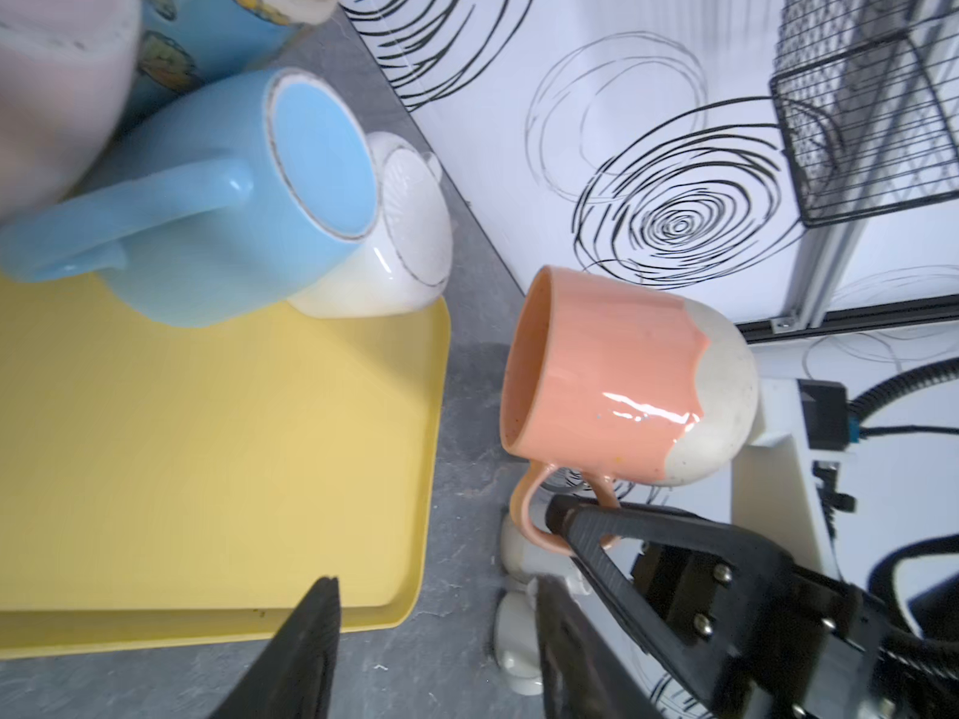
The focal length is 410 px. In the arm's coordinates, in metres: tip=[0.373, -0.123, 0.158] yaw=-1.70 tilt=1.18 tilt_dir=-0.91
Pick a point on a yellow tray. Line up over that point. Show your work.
Yellow tray: pixel (121, 478)
Spot straight below the gripper: (120, 546)
Offset right in the picture ≈ -0.004 m
Offset up in the picture ≈ 0.025 m
Picture right, in the arm's axes = (cos(yaw), sin(yaw)) = (cos(-1.70), sin(-1.70)) = (-0.129, -0.992)
Picture up, in the arm's axes = (-sin(yaw), cos(yaw)) = (0.992, -0.129)
Move = offset right × picture right + offset up × picture up = -0.004 × (-0.129, -0.992) + 0.025 × (0.992, -0.129) = (0.025, 0.001) m
Goal = tip + move = (0.373, -0.123) + (0.025, 0.001) = (0.398, -0.122) m
Distance to move = √(0.025² + 0.001²) = 0.025 m
Lined up to begin with (within 0.02 m)? 0.025 ≥ 0.02, so no
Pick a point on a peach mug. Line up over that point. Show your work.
Peach mug: pixel (630, 381)
Spot straight below the gripper: (120, 546)
Offset right in the picture ≈ 0.082 m
Offset up in the picture ≈ 0.057 m
Picture right, in the arm's axes = (cos(yaw), sin(yaw)) = (cos(-1.70), sin(-1.70)) = (-0.129, -0.992)
Picture up, in the arm's axes = (-sin(yaw), cos(yaw)) = (0.992, -0.129)
Move = offset right × picture right + offset up × picture up = 0.082 × (-0.129, -0.992) + 0.057 × (0.992, -0.129) = (0.046, -0.089) m
Goal = tip + move = (0.373, -0.123) + (0.046, -0.089) = (0.419, -0.212) m
Distance to move = √(0.046² + (-0.089)²) = 0.100 m
Lined up to begin with (within 0.02 m)? 0.100 ≥ 0.02, so no
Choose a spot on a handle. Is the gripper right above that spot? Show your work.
Handle: pixel (56, 243)
Spot straight below the gripper: (120, 546)
Offset right in the picture ≈ -0.052 m
Offset up in the picture ≈ 0.089 m
Picture right, in the arm's axes = (cos(yaw), sin(yaw)) = (cos(-1.70), sin(-1.70)) = (-0.129, -0.992)
Picture up, in the arm's axes = (-sin(yaw), cos(yaw)) = (0.992, -0.129)
Move = offset right × picture right + offset up × picture up = -0.052 × (-0.129, -0.992) + 0.089 × (0.992, -0.129) = (0.095, 0.040) m
Goal = tip + move = (0.373, -0.123) + (0.095, 0.040) = (0.468, -0.083) m
Distance to move = √(0.095² + 0.040²) = 0.103 m
Lined up (within 0.02 m)? 0.103 ≥ 0.02, so no
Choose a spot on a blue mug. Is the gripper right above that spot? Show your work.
Blue mug: pixel (226, 205)
Spot straight below the gripper: (120, 546)
Offset right in the picture ≈ -0.024 m, after correcting for the viewing angle (in raw pixels, the point is right of the landing spot)
Offset up in the picture ≈ 0.105 m
Picture right, in the arm's axes = (cos(yaw), sin(yaw)) = (cos(-1.70), sin(-1.70)) = (-0.129, -0.992)
Picture up, in the arm's axes = (-sin(yaw), cos(yaw)) = (0.992, -0.129)
Move = offset right × picture right + offset up × picture up = -0.024 × (-0.129, -0.992) + 0.105 × (0.992, -0.129) = (0.107, 0.010) m
Goal = tip + move = (0.373, -0.123) + (0.107, 0.010) = (0.480, -0.113) m
Distance to move = √(0.107² + 0.010²) = 0.107 m
Lined up (within 0.02 m)? 0.107 ≥ 0.02, so no
